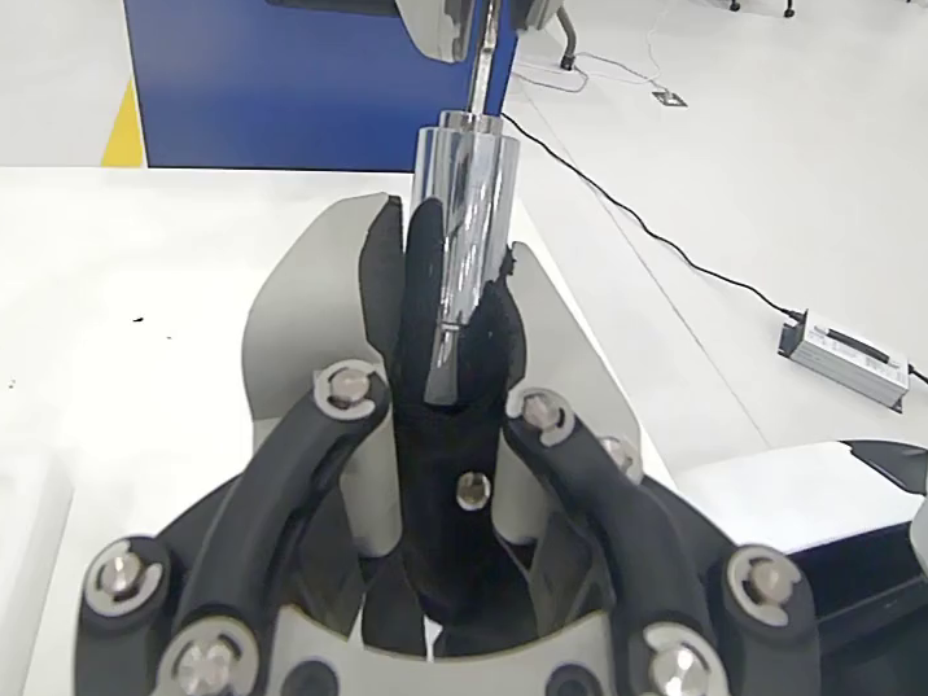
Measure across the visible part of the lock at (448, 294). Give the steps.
Real span: about 5.6 cm
Endpoints: (435, 403), (471, 113)
Span in pixels = sqrt((471 - 435)^2 + (403 - 113)^2) = 292 px
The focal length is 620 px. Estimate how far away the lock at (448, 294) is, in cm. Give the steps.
Depth = focal length * real span / span in pixels = 620 * 5.6 / 292 = 11.9 cm
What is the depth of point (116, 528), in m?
0.34
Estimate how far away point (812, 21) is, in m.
3.93
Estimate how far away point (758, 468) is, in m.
0.78
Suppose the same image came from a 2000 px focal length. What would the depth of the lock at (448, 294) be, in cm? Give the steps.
Depth = focal length * real span / span in pixels = 2000 * 5.6 / 292 = 38.4 cm
